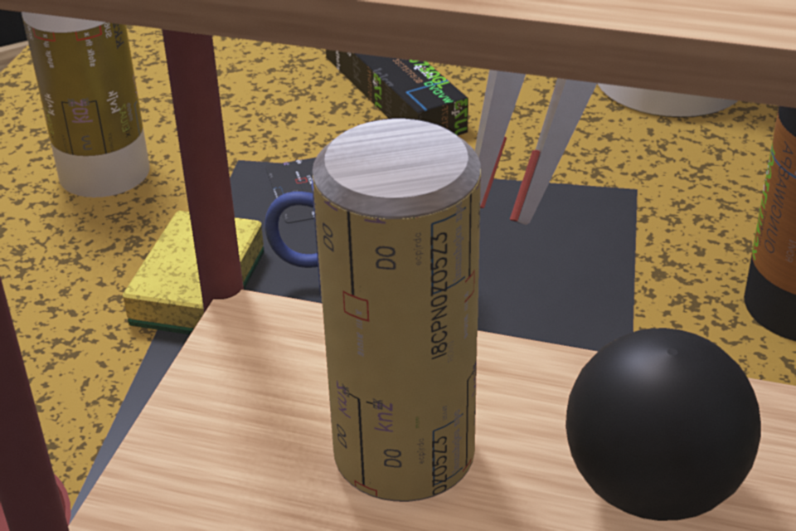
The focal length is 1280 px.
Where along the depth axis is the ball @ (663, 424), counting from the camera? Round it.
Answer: 0.41 meters
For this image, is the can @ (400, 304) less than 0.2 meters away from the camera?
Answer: no
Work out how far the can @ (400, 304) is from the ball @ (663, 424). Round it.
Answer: 0.09 meters
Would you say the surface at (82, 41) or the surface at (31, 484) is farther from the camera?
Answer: the surface at (82, 41)
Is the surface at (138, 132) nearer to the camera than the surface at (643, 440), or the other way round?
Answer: the surface at (643, 440)
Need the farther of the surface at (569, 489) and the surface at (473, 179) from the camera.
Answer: the surface at (569, 489)
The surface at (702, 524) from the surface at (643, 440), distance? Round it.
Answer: 0.06 meters
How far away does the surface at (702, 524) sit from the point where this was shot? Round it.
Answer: 0.45 meters
